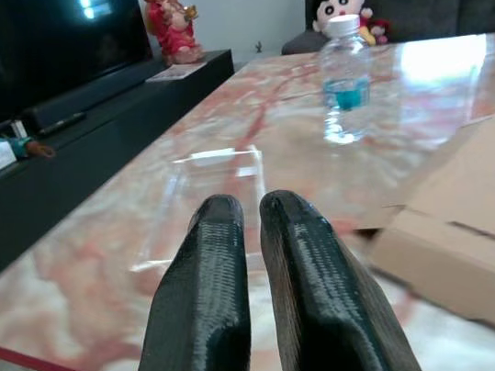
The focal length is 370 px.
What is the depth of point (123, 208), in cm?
39.0
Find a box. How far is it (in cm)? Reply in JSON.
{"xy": [445, 239], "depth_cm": 24.4}
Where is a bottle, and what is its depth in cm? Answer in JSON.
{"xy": [345, 61], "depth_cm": 38.7}
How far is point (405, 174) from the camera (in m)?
0.351
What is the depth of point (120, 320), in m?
0.254
